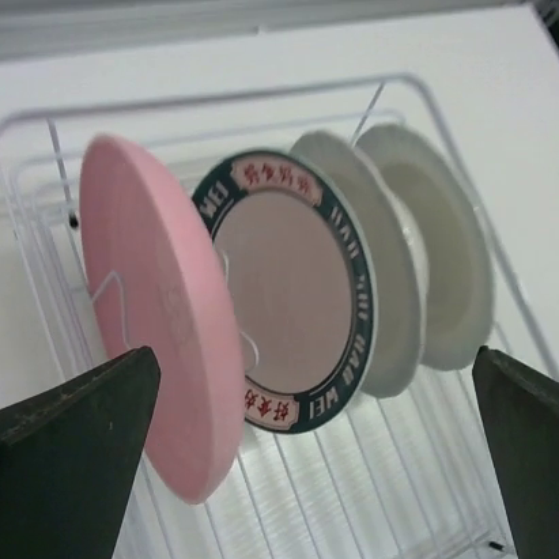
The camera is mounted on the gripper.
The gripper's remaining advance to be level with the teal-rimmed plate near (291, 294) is 13.3cm.
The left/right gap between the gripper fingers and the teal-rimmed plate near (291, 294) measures 2.0cm left.
